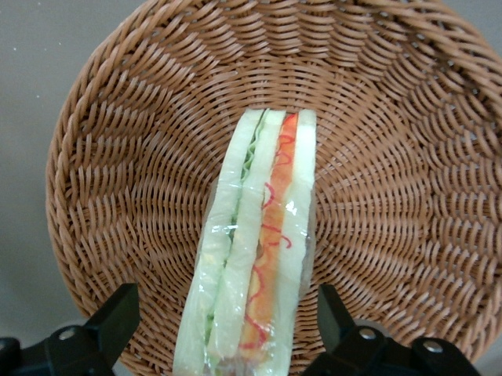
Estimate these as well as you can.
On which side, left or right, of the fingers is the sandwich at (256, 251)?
Right.
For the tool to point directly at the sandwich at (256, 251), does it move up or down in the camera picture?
Up.
